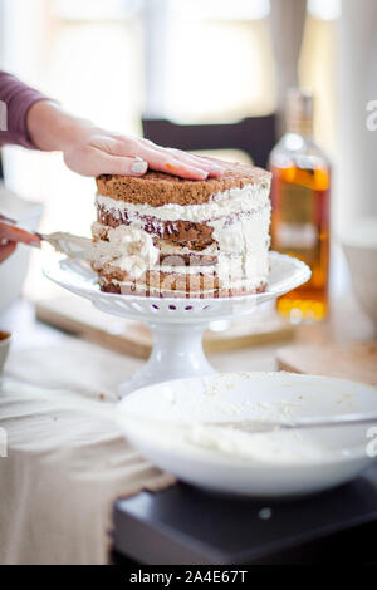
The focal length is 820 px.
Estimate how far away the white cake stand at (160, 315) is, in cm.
85.1
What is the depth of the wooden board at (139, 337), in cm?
106.2
